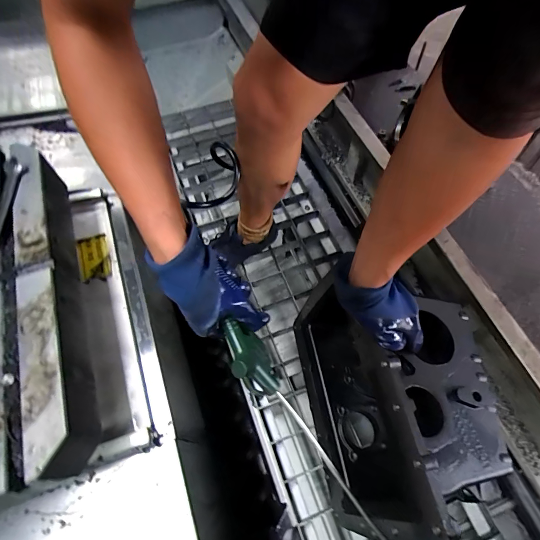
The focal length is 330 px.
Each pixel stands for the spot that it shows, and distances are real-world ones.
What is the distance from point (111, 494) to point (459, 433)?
53.9 cm

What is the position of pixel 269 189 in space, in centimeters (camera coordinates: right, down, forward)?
(0.0, -13.0, 56.3)

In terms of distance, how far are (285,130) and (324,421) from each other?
0.479 m

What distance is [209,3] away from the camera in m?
1.439

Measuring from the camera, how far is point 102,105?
305 mm

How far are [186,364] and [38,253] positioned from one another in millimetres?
557

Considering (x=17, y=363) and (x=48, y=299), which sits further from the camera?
(x=48, y=299)

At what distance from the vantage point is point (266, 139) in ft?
1.496

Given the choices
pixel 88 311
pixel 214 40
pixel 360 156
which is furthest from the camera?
pixel 214 40

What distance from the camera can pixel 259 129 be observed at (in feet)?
1.445

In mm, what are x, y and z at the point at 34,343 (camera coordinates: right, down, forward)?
(-330, 105, 469)

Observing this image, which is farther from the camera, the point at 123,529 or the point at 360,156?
the point at 360,156

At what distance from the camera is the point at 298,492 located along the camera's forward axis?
0.582 m

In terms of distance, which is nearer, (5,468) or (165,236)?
(165,236)

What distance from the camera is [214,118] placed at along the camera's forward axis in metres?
1.074

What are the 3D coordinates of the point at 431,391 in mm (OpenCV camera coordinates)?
(230, 174, 452)

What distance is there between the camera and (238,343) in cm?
36.7

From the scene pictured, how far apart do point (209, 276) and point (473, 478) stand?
0.432m

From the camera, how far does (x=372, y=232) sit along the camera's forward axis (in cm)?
36.1

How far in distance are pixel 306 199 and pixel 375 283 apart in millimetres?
573

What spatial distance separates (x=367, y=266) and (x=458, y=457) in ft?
0.972

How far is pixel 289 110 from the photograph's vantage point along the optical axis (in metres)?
0.411

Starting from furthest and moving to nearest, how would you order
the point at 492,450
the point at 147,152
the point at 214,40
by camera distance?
the point at 214,40 → the point at 492,450 → the point at 147,152
